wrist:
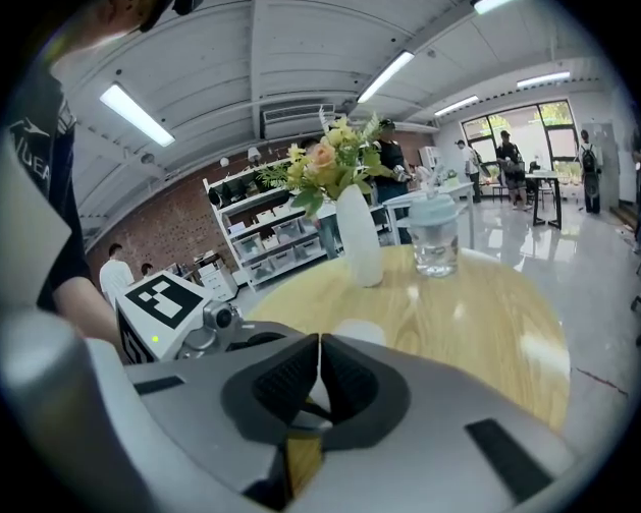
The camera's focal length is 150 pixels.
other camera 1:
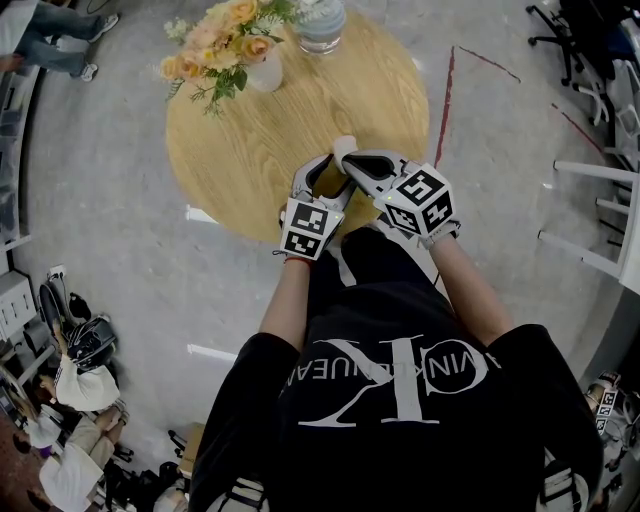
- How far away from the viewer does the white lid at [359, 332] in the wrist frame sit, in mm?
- The depth of the white lid at [359, 332] in the wrist frame is 214mm.
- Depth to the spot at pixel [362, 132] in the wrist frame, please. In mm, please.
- The camera depth at the spot at pixel [362, 132] in the wrist frame is 192mm.
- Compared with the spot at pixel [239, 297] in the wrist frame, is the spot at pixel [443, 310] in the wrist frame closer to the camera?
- yep
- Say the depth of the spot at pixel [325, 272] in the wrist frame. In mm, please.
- The image puts the spot at pixel [325, 272] in the wrist frame at a depth of 463mm.
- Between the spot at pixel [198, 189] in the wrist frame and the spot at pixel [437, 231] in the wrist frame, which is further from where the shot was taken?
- Of the spot at pixel [437, 231] in the wrist frame and the spot at pixel [198, 189] in the wrist frame, the camera is farther from the spot at pixel [198, 189] in the wrist frame.
